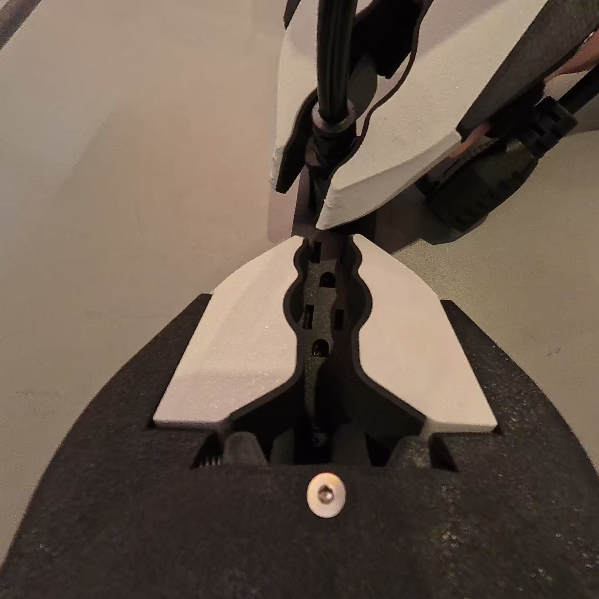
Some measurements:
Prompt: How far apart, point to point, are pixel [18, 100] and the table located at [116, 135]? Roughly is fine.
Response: about 0.07 m

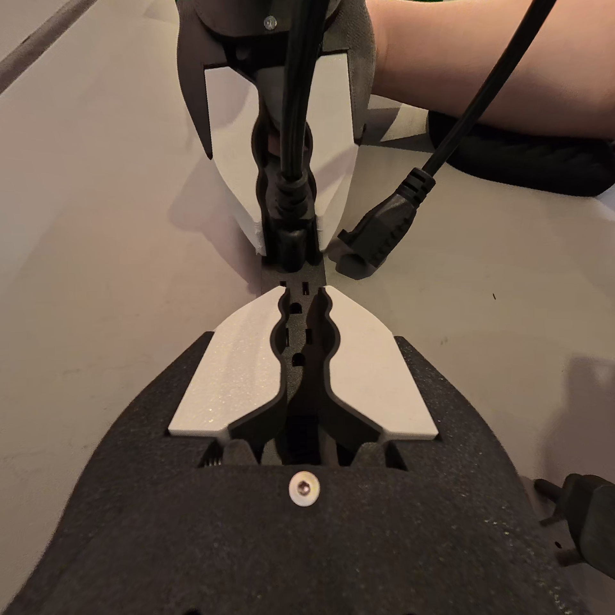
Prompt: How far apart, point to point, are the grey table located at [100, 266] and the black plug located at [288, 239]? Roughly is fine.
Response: about 0.13 m

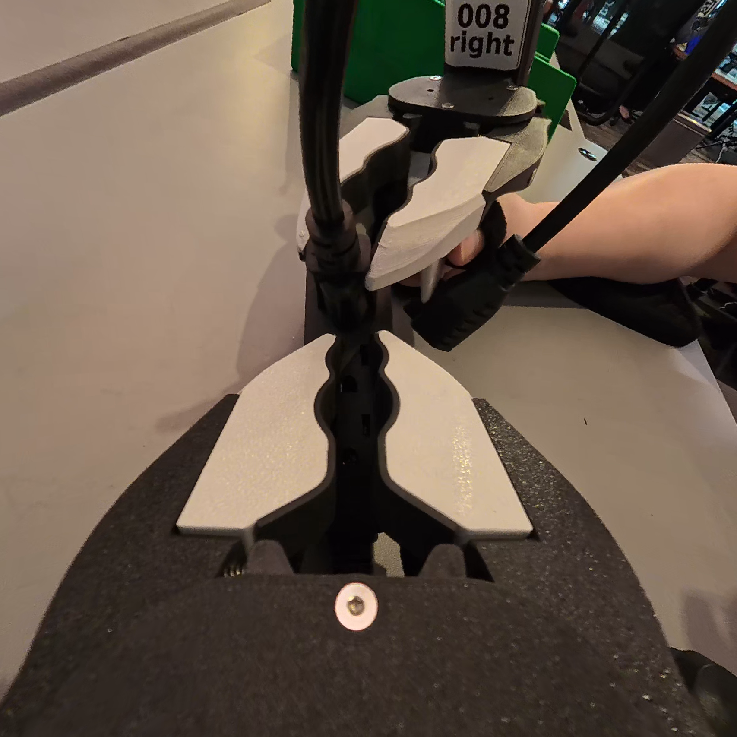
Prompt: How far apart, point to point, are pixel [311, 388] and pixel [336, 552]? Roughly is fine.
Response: about 0.07 m

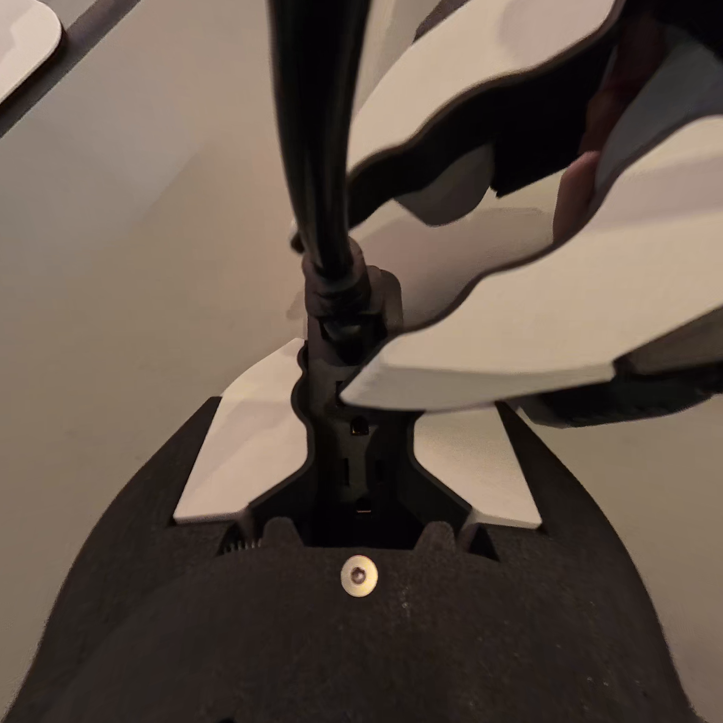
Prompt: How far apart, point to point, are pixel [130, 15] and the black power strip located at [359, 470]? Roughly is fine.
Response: about 0.30 m

